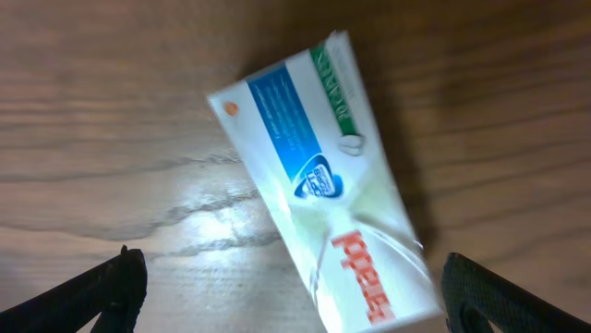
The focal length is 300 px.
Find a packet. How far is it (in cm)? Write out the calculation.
Pixel: (294, 111)
Endpoints: (271, 214), (389, 172)
Apparent size = √((389 - 271)² + (214 - 172)²) = 125 px
True size ≈ 4.6 cm
Distance = focal length × true size / apparent size = 300 × 4.6 / 125 = 11.0 cm
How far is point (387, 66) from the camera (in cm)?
12.0
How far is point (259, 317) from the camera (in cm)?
17.2
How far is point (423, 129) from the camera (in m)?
0.127
